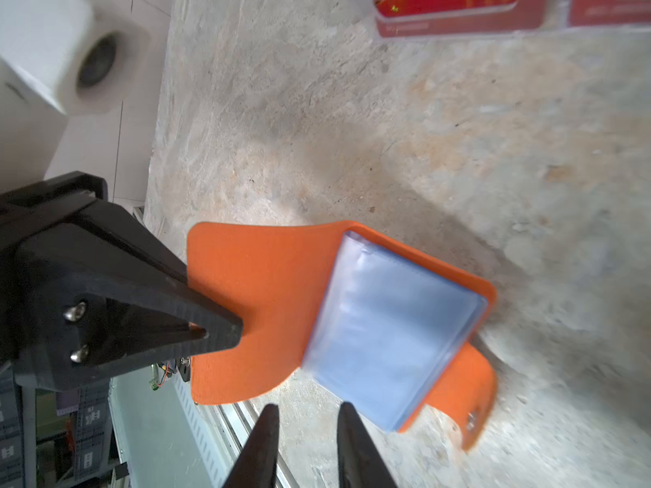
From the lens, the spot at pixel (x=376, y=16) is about 17.3 cm away.
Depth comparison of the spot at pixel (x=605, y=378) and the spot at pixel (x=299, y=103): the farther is the spot at pixel (x=299, y=103).
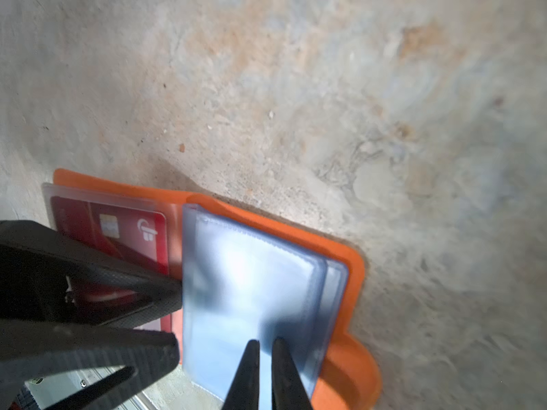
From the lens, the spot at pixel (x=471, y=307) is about 6.4 cm away.
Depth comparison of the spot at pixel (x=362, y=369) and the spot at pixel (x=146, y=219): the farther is the spot at pixel (x=146, y=219).
